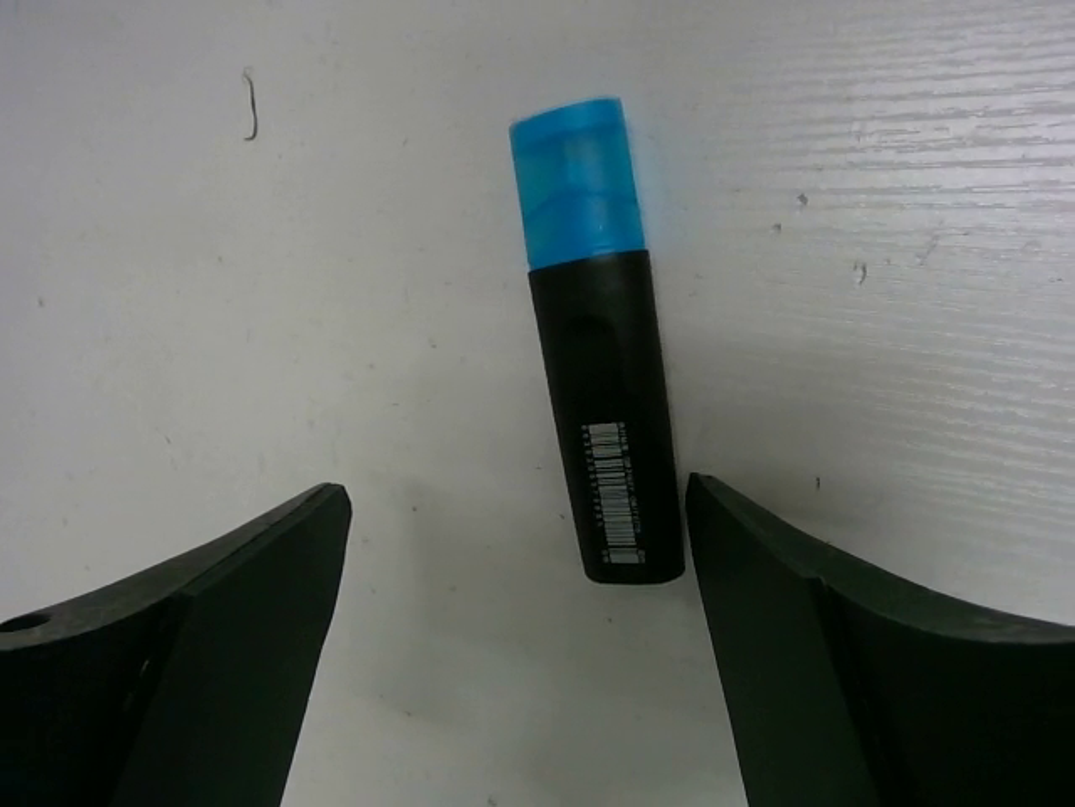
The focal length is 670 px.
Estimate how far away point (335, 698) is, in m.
0.209
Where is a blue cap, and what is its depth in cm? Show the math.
Pixel: (568, 150)
Edges: (562, 107), (587, 255)
Apparent size = √((587 - 562)² + (255 - 107)²) = 150 px
Actual size ≈ 3.0 cm
Distance from the camera = focal length · actual size / apparent size = 670 · 3.0 / 150 = 13.4 cm
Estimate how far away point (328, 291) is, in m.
0.187
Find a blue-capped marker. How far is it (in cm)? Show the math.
Pixel: (592, 281)
Edges: (562, 108), (641, 582)
Apparent size = √((641 - 562)² + (582 - 108)²) = 481 px
Actual size ≈ 10.2 cm
Distance from the camera = focal length · actual size / apparent size = 670 · 10.2 / 481 = 14.2 cm
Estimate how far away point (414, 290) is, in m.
0.175
